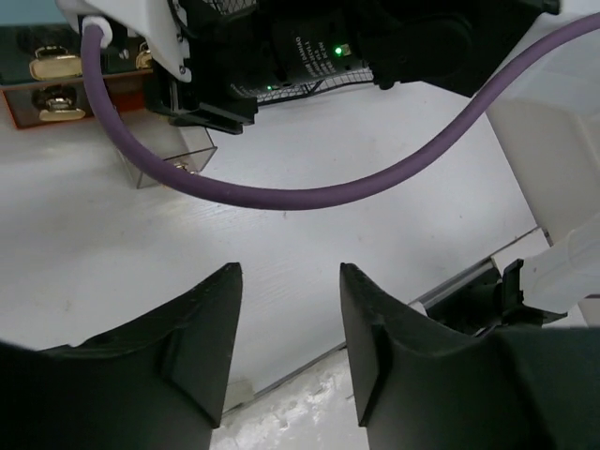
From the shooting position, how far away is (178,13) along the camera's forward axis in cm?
22.5

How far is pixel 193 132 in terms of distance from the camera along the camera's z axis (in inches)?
17.75

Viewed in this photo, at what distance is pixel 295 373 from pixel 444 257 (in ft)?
1.046

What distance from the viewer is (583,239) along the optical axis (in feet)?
1.185

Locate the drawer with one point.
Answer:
(173, 155)

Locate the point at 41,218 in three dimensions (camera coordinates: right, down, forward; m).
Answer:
(-0.253, -0.011, 0.352)

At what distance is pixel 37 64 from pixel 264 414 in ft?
1.269

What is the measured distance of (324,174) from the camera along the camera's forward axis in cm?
52.8

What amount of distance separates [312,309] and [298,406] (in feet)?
0.368

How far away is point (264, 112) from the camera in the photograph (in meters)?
0.508

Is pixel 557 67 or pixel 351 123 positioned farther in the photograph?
pixel 351 123

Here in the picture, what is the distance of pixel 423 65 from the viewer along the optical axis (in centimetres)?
18.7

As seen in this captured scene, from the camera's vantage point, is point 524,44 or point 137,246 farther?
point 137,246

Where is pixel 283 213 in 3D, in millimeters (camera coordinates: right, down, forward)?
(-25, -22, 479)

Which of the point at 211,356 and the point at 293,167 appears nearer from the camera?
the point at 211,356

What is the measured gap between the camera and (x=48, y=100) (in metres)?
0.336

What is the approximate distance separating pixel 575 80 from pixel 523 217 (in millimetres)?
627

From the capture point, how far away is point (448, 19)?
0.169 m
